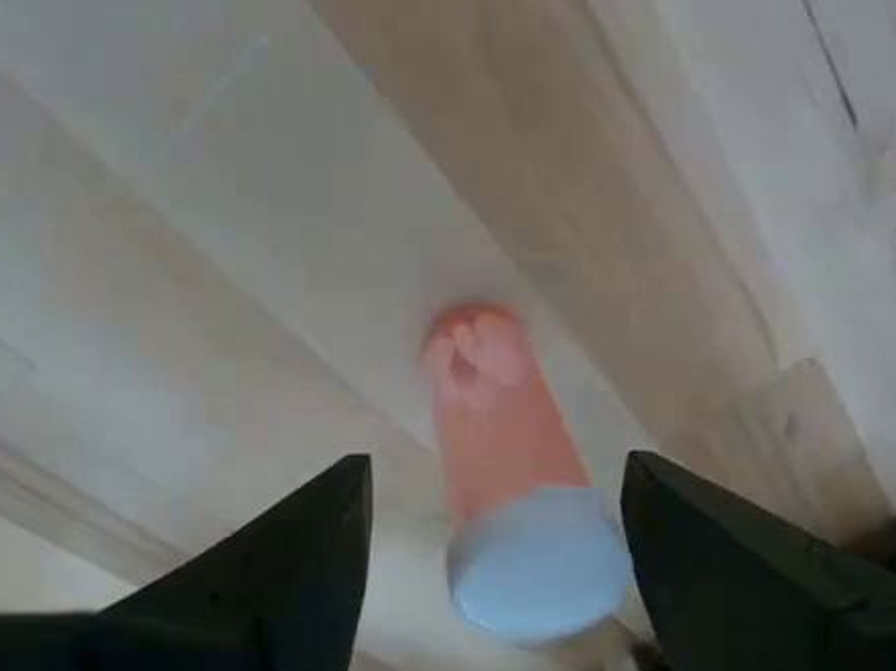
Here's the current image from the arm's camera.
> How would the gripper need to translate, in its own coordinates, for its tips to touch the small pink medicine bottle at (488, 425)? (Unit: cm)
left: 0.2 cm; up: 0.7 cm; forward: 0.7 cm
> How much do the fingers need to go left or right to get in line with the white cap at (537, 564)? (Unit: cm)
right: 0.3 cm
